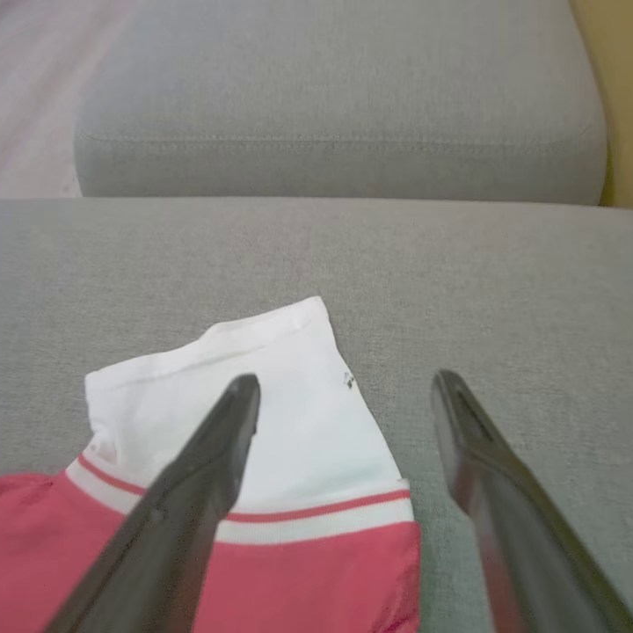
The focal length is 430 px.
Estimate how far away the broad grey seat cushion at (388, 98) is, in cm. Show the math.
Actual size: about 51.6 cm
Endpoints: (85, 94), (598, 102)
Apparent size = sqrt((598 - 85)^2 + (102 - 94)^2) = 513 px
Distance from the camera = focal length * actual size / apparent size = 430 * 51.6 / 513 = 43.3 cm
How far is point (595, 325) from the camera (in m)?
0.23
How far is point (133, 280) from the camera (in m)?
0.27
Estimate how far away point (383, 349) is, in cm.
23.2
